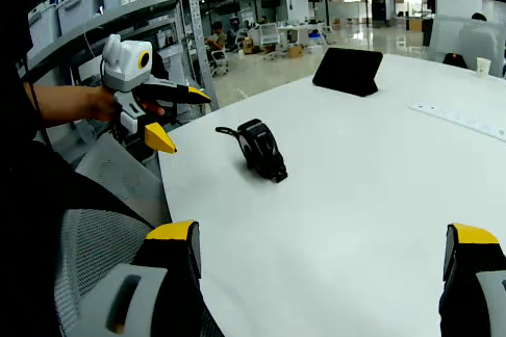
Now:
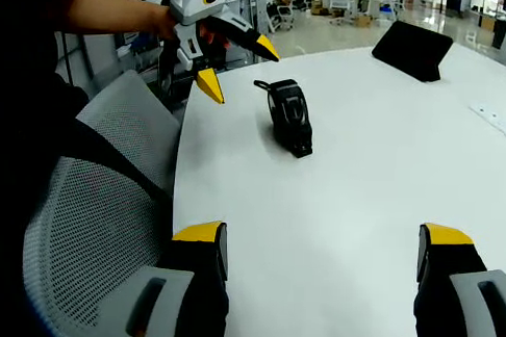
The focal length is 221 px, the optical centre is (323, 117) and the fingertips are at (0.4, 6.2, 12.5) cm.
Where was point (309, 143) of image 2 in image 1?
[283, 168]
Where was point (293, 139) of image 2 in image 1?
[269, 168]
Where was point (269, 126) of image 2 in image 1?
[242, 162]
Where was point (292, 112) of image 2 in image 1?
[264, 146]
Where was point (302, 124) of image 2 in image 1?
[274, 154]
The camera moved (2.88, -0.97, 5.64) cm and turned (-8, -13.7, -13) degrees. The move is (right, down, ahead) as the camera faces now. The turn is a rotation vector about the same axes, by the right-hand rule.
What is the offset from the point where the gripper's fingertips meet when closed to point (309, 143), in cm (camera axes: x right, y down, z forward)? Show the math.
Same point in image 1: (283, 168)
Lens distortion: too large to triangulate
Estimated depth ~ 31.4 cm
Right of the camera = (x - centre x) * depth / focal length = (309 - 323) * 31.4 / 221 = -2.0 cm
Down from the camera = (y - centre y) * depth / focal length = (143 - 117) * 31.4 / 221 = 3.7 cm
Offset = (right, down, depth) - fingertips = (-2.0, 3.7, 31.4) - (0.4, 6.2, 12.5) = (-2.4, -2.5, 18.9) cm
Between the fingers? no
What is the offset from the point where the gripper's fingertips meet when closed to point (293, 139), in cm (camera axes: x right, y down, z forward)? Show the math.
Same point in image 1: (269, 168)
Lens distortion: too large to triangulate
Estimated depth ~ 30.5 cm
Right of the camera ~ -4.3 cm
Down from the camera ~ 3.1 cm
Offset = (right, down, depth) - fingertips = (-4.3, 3.1, 30.5) - (0.4, 6.2, 12.5) = (-4.7, -3.1, 18.0) cm
Between the fingers? no
